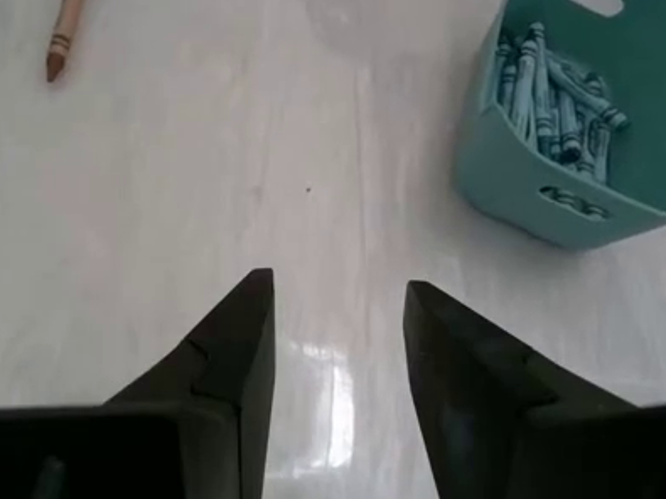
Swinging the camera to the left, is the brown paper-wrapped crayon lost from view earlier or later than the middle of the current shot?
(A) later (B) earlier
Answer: (A)
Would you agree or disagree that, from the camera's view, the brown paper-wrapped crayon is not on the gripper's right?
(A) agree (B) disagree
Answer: (A)
